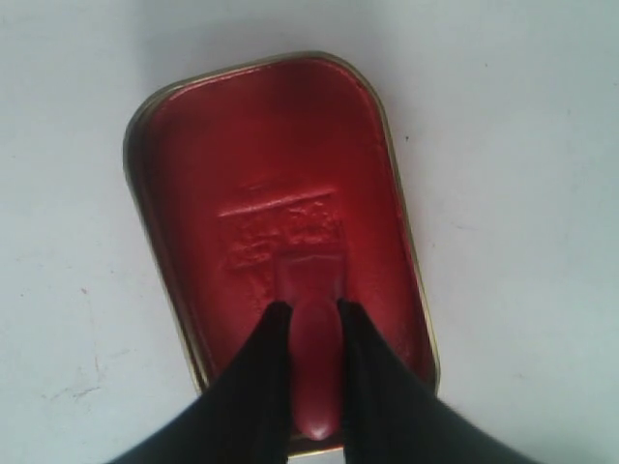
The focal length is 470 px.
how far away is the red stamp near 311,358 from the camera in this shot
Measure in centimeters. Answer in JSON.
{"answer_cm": 9.8}
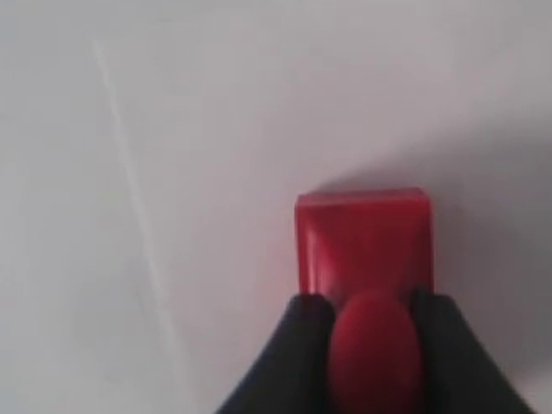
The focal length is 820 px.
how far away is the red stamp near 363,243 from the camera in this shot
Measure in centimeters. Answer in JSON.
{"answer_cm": 11.3}
